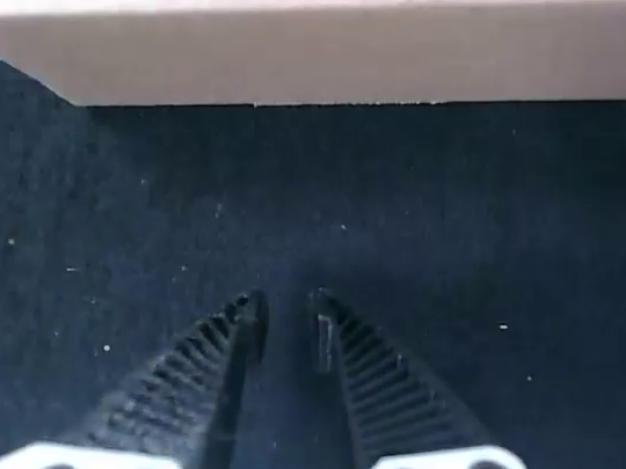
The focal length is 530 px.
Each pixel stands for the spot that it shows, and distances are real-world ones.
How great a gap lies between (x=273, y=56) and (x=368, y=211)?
5.8cm

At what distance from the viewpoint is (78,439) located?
0.085m

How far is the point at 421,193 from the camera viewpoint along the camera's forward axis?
0.164 metres

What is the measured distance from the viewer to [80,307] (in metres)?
0.169

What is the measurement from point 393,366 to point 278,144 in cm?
8.8

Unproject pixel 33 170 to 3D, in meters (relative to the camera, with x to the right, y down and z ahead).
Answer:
(-0.091, -0.021, 0.172)

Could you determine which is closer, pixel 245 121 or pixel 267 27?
pixel 267 27

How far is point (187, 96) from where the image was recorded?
0.532ft

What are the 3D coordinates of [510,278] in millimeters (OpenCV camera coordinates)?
(60, 13, 161)

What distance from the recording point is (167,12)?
0.104 meters

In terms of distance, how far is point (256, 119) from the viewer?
168 mm

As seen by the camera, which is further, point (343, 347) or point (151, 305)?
point (151, 305)

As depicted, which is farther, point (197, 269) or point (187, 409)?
point (197, 269)

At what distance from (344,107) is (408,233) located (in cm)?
4.5

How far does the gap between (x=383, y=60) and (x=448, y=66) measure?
18 millimetres

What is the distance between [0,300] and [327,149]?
115mm

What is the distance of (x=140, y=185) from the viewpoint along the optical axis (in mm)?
169

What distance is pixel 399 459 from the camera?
0.256 ft

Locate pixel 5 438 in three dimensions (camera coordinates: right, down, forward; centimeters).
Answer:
(-9.7, 6.4, 16.9)

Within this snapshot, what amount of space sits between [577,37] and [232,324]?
101 mm

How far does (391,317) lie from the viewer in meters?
0.163
